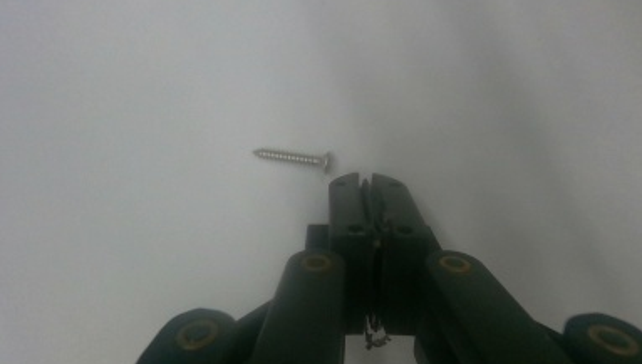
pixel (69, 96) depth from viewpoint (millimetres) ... 121
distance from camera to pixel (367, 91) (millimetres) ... 118
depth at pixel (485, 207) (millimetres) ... 114
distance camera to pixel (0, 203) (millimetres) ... 119
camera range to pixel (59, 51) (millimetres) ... 123
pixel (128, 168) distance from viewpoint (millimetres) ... 119
